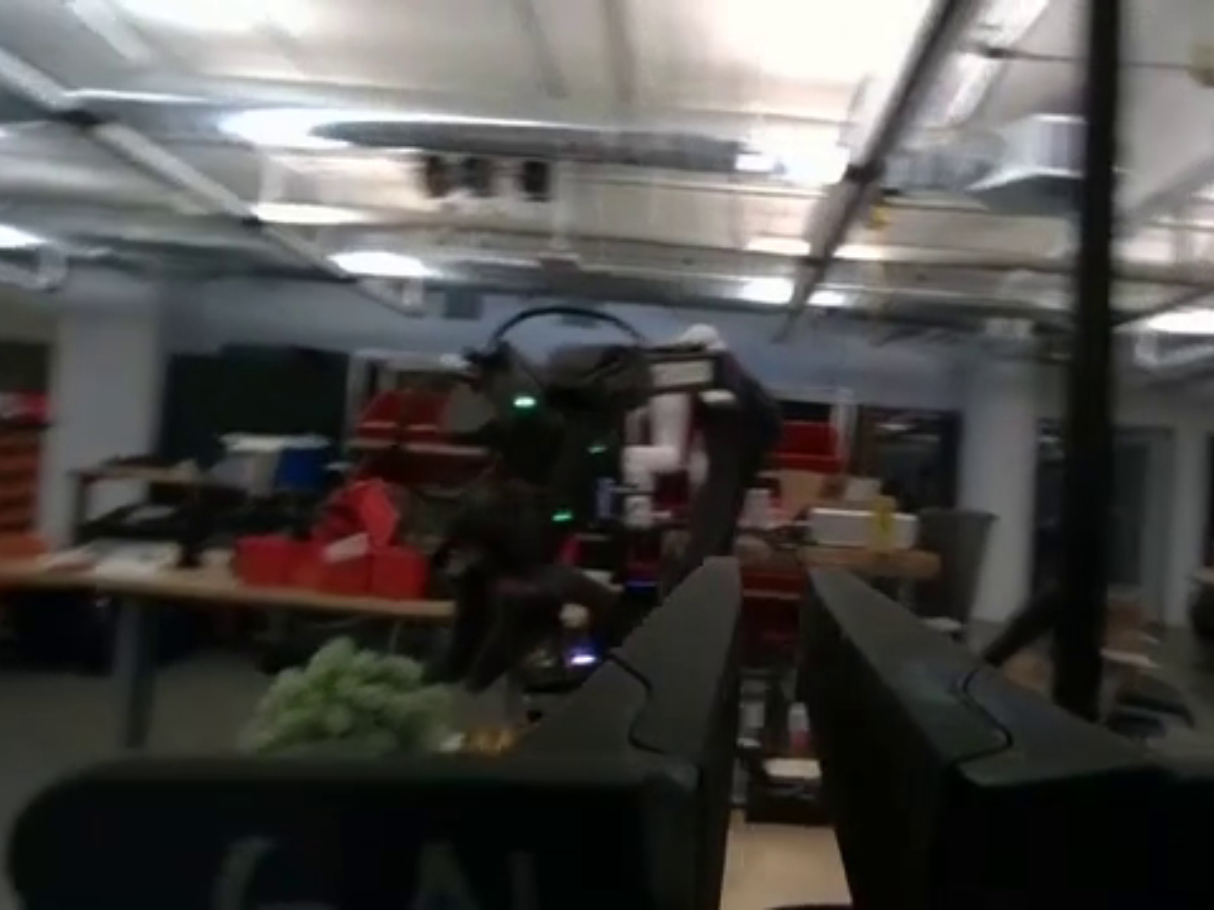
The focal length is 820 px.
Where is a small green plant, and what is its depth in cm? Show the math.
Pixel: (352, 706)
Edges: (266, 694), (448, 703)
Span in the image = sqrt((448 - 266)^2 + (703 - 694)^2) = 182 px
True span: about 14.5 cm
Depth = focal length * true span / span in the image = 820 * 14.5 / 182 = 65.3 cm
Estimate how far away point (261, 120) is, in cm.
361.3
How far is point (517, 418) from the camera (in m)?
0.58
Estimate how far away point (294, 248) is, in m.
4.90
